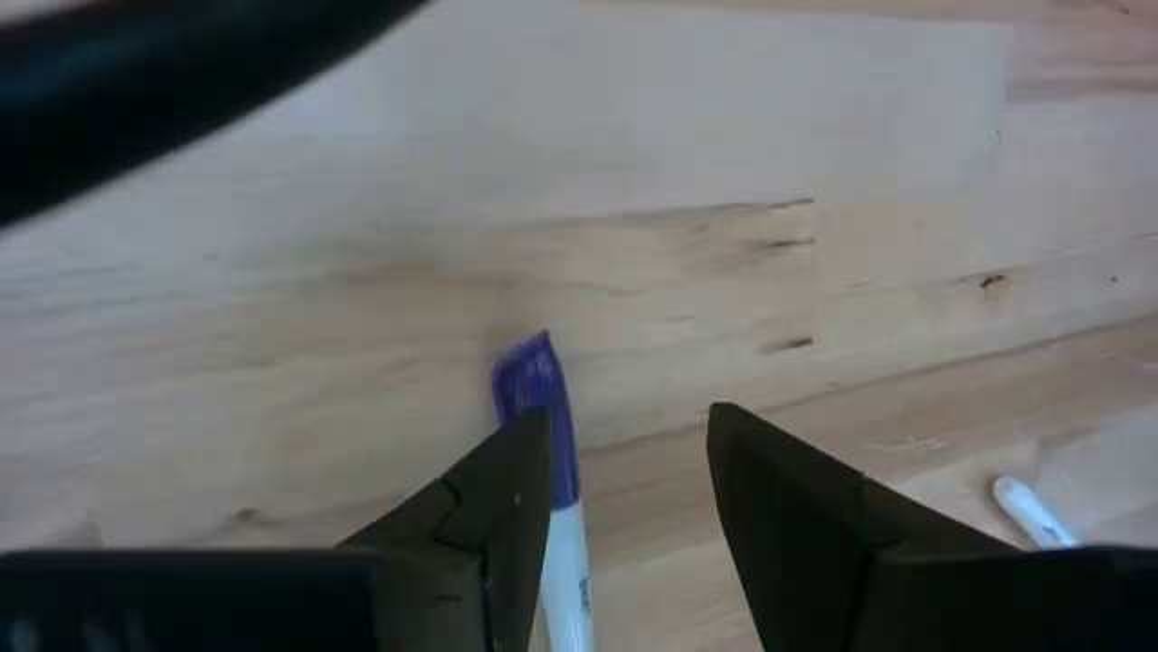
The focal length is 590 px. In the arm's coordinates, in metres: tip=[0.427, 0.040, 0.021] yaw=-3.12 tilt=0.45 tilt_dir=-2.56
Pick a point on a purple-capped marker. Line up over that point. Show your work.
Purple-capped marker: at (540, 392)
Going straight down, the gripper lands at: (579, 400)
Offset right in the picture ~ -0.012 m
Offset up in the picture ~ 0.004 m
Picture right, in the arm's axes = (cos(yaw), sin(yaw)) = (cos(-3.12), sin(-3.12)) = (-1.000, -0.022)
Picture up, in the arm's axes = (-sin(yaw), cos(yaw)) = (0.022, -1.000)
Move = offset right * picture right + offset up * picture up = -0.012 * (-1.000, -0.022) + 0.004 * (0.022, -1.000) = (0.012, -0.004) m
Target = tip + move = (0.427, 0.040) + (0.012, -0.004) = (0.439, 0.036) m
Length of the move = sqrt(0.012**2 + (-0.004)**2) = 0.013 m
Lined up already (within 0.02 m)? 0.013 < 0.02, so yes
